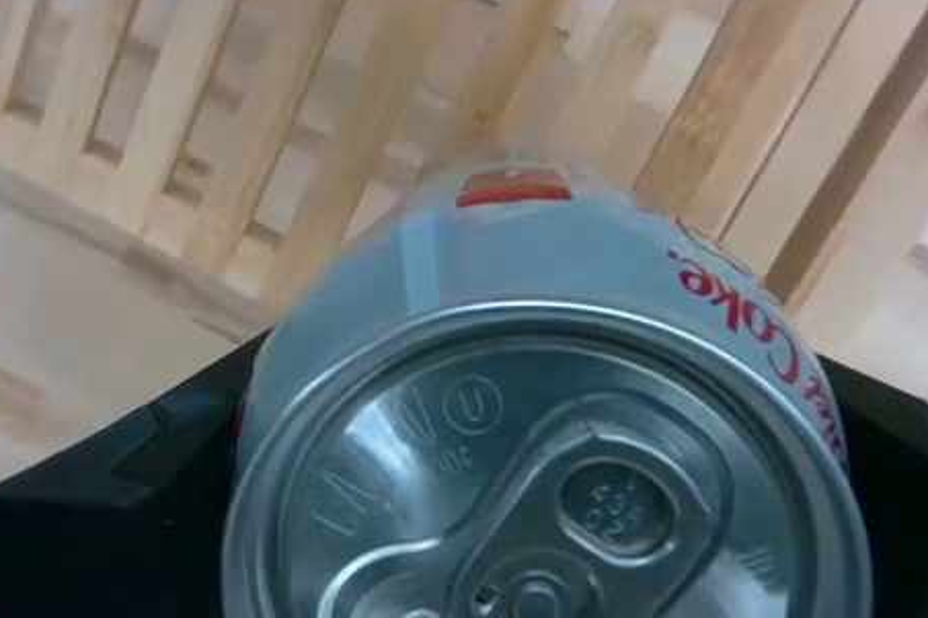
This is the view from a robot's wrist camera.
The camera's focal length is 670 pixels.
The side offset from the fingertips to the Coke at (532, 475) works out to 0.5 centimetres left.
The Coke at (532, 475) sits 5.8 centimetres from the camera.
